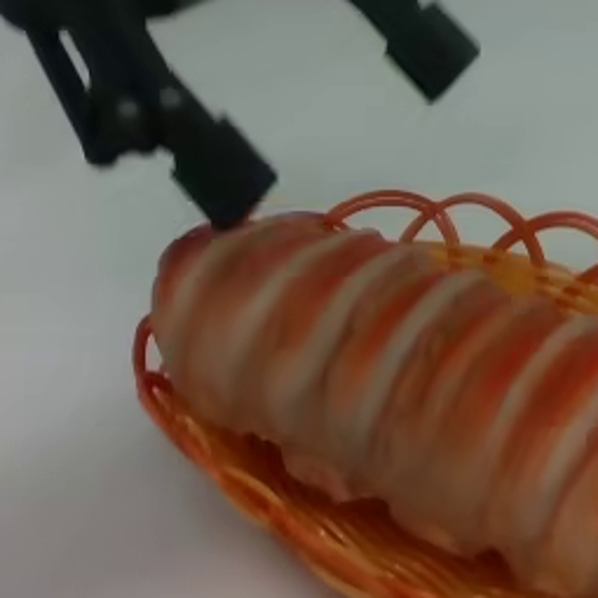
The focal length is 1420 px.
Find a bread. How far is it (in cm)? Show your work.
Location: (451, 397)
Edge pixels: (394, 515), (498, 284)
Apparent size = √((498 - 394)² + (515 - 284)²) = 253 px
Real size ≈ 5.5 cm
Distance from the camera = focal length × real size / apparent size = 1420 × 5.5 / 253 = 30.9 cm
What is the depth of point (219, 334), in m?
0.32
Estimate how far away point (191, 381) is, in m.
0.32
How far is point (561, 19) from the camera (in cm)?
63.8
